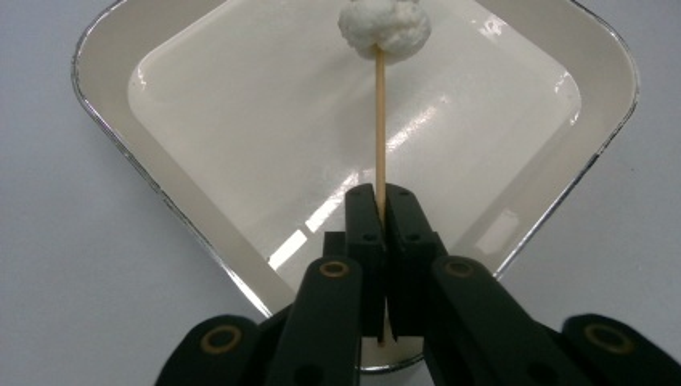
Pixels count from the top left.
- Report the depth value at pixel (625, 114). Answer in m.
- 0.11m
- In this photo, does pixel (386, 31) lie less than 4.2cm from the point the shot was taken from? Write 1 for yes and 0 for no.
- 0
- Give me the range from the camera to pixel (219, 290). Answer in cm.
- 11cm
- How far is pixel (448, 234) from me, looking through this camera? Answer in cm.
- 12cm
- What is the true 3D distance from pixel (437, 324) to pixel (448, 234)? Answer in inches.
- 2in
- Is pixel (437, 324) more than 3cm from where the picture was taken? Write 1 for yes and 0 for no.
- 1
